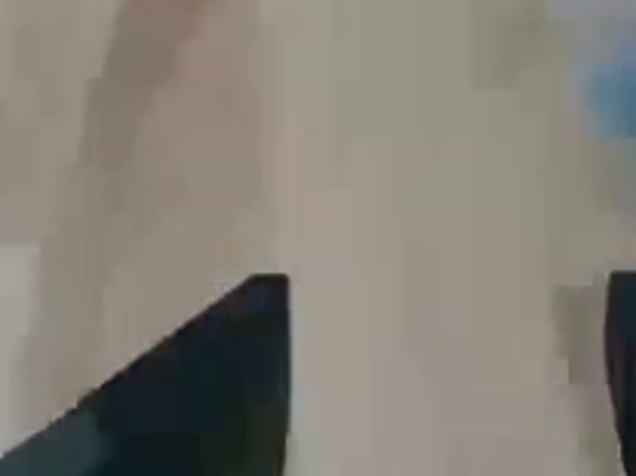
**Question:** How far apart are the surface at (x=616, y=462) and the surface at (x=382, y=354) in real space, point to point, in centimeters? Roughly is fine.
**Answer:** roughly 4 cm

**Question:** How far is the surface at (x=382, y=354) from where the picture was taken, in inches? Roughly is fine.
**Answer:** The surface at (x=382, y=354) sits about 6 in away.

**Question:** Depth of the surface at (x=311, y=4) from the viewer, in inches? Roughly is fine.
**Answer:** 9 in from the camera.

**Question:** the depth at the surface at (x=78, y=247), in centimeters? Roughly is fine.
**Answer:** Its depth is about 19 cm.

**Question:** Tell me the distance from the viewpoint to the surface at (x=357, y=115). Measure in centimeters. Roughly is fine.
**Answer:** Depth: 19 cm.

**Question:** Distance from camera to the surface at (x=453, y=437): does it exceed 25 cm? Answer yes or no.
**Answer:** No

